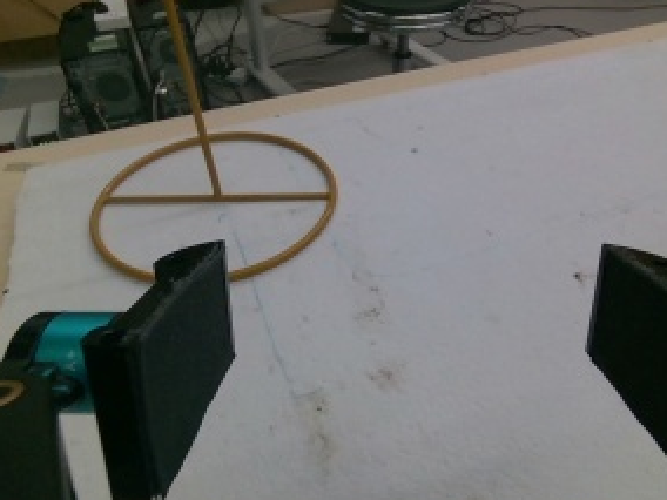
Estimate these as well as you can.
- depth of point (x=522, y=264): 28.8 centimeters
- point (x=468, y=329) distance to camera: 25.6 centimeters
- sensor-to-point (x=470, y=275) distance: 28.4 centimeters
